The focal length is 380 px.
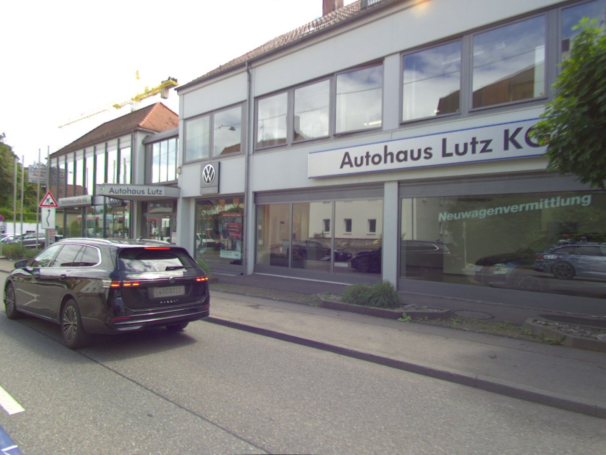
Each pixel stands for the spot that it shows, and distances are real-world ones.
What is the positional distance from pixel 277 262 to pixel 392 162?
16.3 feet

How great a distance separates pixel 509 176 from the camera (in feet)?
28.0

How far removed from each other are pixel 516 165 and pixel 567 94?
3.95m

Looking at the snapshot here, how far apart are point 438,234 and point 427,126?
952cm

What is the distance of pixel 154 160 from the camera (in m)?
18.1

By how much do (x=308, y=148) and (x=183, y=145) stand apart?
695 cm

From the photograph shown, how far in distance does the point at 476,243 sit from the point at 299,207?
7773 mm

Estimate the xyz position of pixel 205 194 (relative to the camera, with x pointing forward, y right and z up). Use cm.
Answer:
(1644, -433, 143)

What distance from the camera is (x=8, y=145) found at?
145 feet

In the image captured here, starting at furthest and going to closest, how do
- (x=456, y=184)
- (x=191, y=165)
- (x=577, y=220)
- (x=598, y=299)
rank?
(x=191, y=165) > (x=577, y=220) > (x=456, y=184) > (x=598, y=299)

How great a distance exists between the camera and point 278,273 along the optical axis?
1144 cm

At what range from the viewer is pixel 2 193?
142 ft

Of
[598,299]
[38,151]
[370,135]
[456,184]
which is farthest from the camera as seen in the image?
[38,151]

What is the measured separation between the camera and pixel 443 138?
9053mm

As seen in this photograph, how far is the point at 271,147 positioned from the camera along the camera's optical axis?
1263 centimetres

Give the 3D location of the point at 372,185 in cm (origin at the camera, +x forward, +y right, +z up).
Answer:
(1054, 189, 113)

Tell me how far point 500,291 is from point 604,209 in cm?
649

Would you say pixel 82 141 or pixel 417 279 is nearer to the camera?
pixel 417 279

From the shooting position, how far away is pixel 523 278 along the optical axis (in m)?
8.39

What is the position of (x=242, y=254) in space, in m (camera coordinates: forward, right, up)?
(13.26, -2.16, -0.94)

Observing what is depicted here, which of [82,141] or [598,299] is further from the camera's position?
[82,141]

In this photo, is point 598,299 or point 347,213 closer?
point 598,299

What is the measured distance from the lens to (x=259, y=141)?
13.0 m
